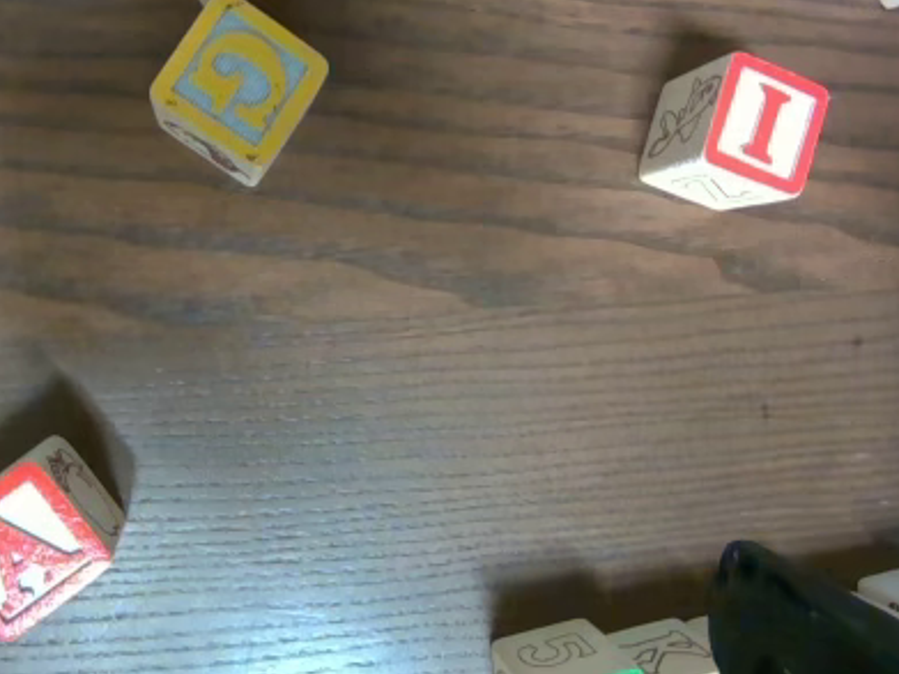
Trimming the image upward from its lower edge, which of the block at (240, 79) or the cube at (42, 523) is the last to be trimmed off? the block
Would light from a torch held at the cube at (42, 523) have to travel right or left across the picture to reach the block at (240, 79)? right
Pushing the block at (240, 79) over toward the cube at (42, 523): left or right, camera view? left
